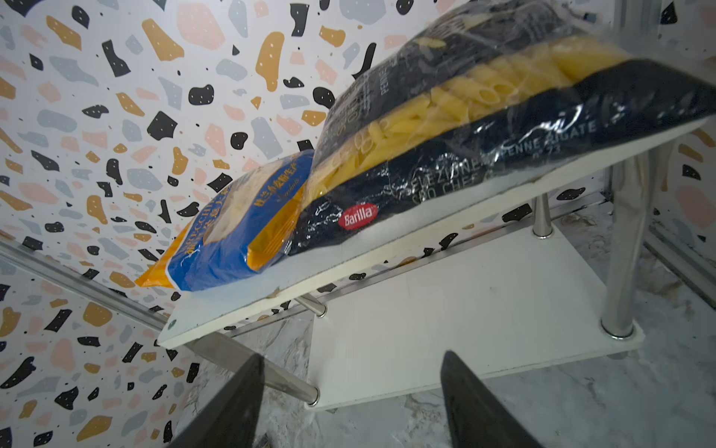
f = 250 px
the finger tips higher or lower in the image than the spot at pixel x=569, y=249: Lower.
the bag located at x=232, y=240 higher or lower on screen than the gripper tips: Higher.
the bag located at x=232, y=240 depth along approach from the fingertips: 14 centimeters.
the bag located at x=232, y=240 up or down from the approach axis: Down.
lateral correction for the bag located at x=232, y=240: Left 11 centimeters.
